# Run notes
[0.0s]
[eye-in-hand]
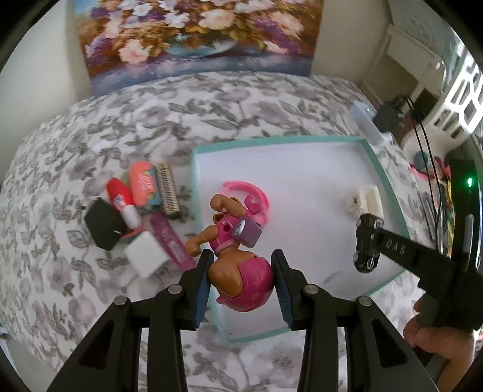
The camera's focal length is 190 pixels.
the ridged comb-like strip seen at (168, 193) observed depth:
21 cm.
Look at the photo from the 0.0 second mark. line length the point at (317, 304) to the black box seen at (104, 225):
21 cm.
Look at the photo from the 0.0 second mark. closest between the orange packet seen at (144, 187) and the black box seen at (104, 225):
The black box.
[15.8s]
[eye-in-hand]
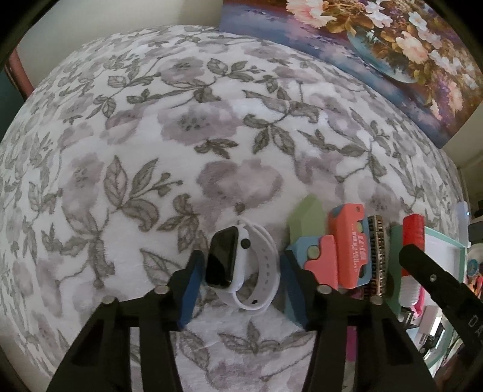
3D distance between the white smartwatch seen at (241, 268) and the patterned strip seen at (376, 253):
12 cm.
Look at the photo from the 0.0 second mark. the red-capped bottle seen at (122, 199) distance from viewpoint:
18 cm.
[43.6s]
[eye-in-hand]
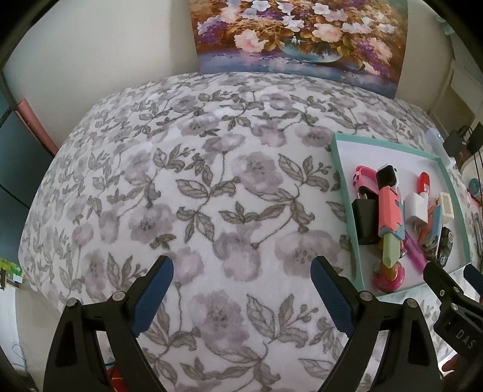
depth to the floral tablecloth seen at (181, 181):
26 cm.
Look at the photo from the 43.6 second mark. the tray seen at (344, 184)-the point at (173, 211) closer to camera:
The tray seen at (344, 184).
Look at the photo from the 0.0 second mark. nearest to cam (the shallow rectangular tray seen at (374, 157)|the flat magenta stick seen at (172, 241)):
The flat magenta stick.
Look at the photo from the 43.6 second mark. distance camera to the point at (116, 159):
31 cm.
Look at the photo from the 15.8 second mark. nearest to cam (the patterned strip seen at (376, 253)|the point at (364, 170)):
The patterned strip seen at (376, 253).
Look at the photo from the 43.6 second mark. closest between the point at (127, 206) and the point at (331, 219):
The point at (331, 219).
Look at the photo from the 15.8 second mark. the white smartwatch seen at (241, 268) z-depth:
10 cm.
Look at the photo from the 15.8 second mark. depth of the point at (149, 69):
18 cm.
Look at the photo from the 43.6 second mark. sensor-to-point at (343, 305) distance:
7 cm.
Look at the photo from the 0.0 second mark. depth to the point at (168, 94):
32 cm.
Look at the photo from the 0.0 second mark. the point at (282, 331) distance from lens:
15 cm.
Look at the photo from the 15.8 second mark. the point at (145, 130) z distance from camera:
15 cm.
